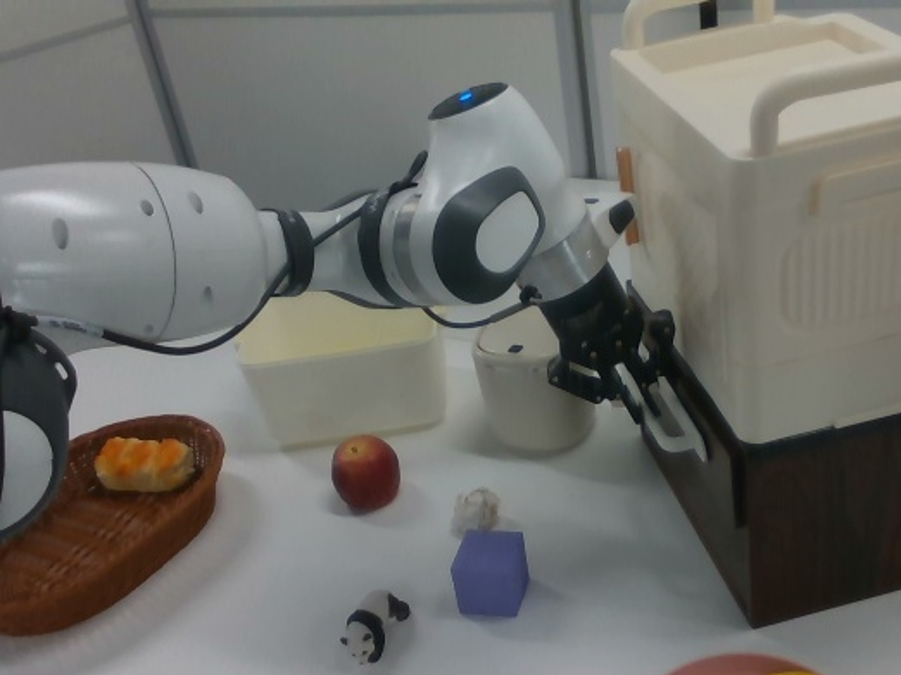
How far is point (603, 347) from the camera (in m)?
0.961
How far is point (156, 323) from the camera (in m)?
0.614
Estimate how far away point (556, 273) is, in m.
0.875
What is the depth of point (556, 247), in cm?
86.2
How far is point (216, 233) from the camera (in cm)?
61.7
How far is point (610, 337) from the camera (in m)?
0.955
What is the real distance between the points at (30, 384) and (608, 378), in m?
0.547
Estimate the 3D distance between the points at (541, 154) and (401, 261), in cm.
14.2
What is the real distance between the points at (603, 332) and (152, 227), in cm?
42.7
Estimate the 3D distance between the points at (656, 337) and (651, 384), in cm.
5.6
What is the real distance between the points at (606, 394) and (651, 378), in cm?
4.5
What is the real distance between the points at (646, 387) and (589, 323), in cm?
10.9
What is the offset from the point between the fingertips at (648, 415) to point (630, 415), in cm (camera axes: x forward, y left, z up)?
-1.0, 1.8, 0.0
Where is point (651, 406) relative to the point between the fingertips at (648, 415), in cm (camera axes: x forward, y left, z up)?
-2.0, -0.2, 0.8
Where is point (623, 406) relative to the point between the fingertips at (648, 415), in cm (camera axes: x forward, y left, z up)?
-1.6, 2.5, 0.8
